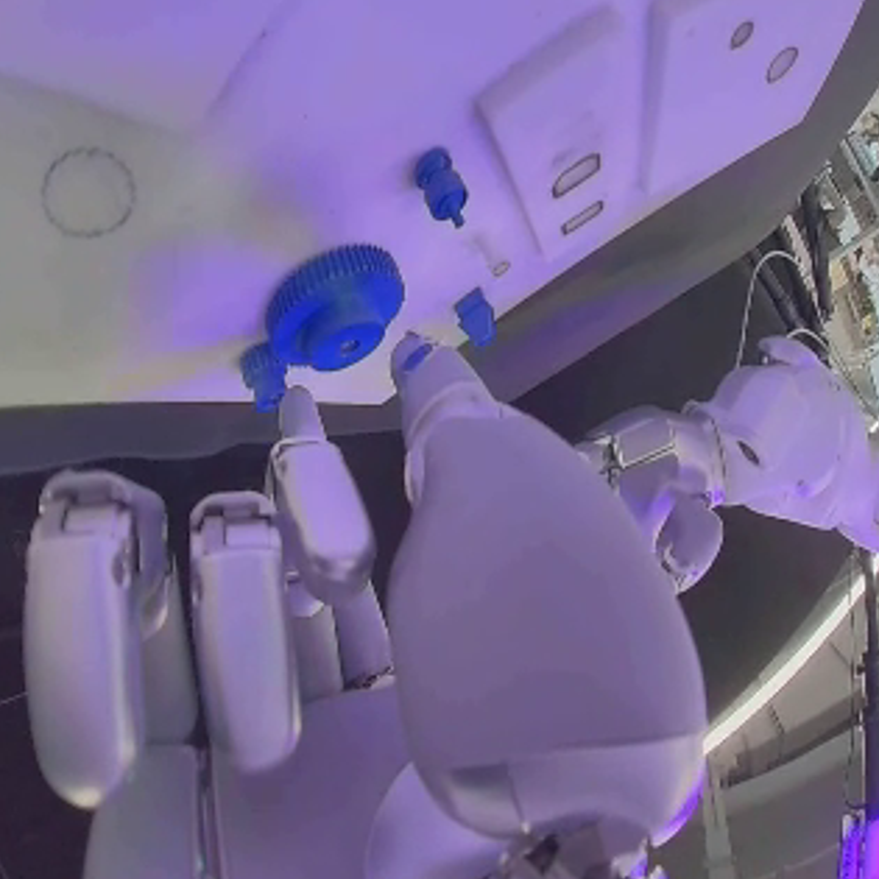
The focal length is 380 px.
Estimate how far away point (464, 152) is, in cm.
11.3
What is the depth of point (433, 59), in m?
0.078
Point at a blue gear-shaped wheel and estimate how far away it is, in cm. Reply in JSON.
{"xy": [336, 308], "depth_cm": 13.8}
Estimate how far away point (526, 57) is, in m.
0.083
